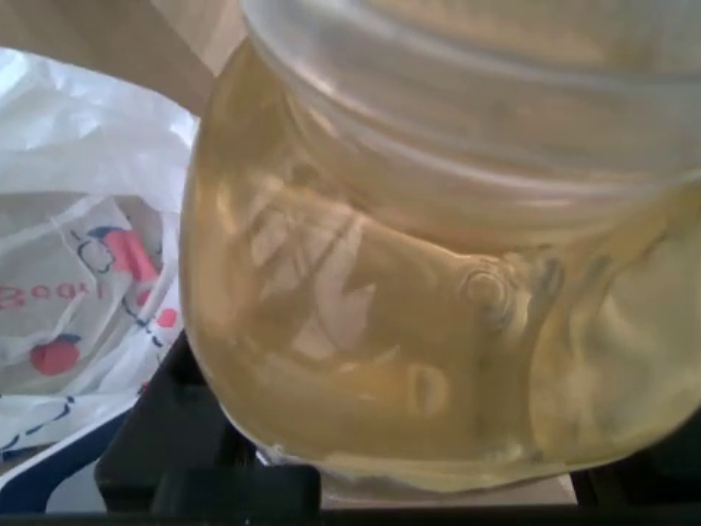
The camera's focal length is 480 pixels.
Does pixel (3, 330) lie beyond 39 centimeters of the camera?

No

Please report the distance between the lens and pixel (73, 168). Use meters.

0.319 meters

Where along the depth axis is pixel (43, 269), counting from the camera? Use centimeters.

29.3 centimeters

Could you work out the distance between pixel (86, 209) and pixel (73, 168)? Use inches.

1.2 inches

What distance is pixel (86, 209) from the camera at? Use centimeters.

33.3 centimeters

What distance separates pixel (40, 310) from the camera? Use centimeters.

27.7 centimeters

